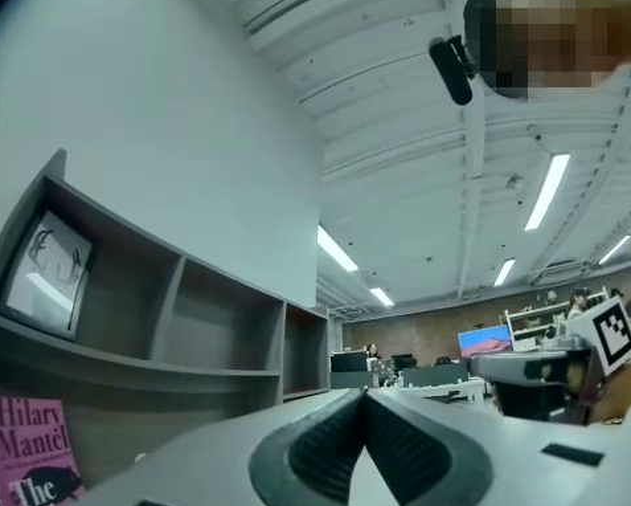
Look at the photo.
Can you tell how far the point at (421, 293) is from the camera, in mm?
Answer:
3928 mm.
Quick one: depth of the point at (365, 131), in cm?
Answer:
169.3 cm.
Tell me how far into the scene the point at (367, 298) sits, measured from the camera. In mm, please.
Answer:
4541 mm.
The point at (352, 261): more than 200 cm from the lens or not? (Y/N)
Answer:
Y.
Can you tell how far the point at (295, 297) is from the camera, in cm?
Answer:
87.4 cm.
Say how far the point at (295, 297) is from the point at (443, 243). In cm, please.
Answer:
287.0 cm.
